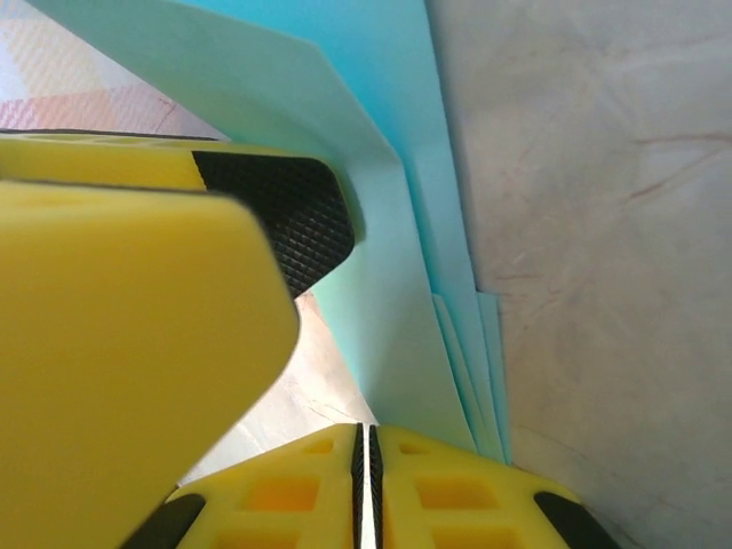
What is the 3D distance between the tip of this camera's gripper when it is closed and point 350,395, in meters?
0.012

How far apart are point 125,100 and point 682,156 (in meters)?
0.139

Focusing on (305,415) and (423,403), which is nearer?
(423,403)

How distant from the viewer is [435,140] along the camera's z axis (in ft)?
0.186

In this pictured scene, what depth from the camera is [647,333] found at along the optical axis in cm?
4.8

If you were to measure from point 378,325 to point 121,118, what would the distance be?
0.113m

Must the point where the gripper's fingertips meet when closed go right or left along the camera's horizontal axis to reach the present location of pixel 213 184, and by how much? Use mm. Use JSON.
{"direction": "left", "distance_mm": 23}

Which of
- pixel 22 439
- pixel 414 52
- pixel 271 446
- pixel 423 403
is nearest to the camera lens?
pixel 22 439

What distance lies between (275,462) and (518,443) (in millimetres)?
38

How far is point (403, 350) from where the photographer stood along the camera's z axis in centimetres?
7.6

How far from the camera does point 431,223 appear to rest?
0.062 meters

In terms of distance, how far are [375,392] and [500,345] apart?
3.2 centimetres

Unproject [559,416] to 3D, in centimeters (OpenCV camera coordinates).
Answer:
(2.7, 1.9, 6.0)

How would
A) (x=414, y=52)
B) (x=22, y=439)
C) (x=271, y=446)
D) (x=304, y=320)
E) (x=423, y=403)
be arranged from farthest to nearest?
(x=271, y=446)
(x=304, y=320)
(x=423, y=403)
(x=414, y=52)
(x=22, y=439)

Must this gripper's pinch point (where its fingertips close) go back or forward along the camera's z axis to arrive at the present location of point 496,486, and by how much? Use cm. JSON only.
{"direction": "back", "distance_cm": 2.9}

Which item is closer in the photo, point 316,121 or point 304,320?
point 316,121

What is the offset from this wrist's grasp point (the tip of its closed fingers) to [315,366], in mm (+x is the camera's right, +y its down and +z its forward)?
(-12, -14, 14)

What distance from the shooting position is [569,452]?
0.201 feet

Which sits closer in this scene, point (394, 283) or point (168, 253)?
point (168, 253)

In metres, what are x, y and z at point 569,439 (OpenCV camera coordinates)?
(0.028, 0.022, 0.061)

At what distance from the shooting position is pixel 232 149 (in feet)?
0.229

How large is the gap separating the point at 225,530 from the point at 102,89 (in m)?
0.140

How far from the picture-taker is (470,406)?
0.070 m

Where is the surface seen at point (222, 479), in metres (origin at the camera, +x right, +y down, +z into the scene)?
(-0.020, 0.030, 0.066)

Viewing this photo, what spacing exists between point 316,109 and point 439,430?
56 millimetres

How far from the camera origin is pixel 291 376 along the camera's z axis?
0.390ft

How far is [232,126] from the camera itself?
0.258ft
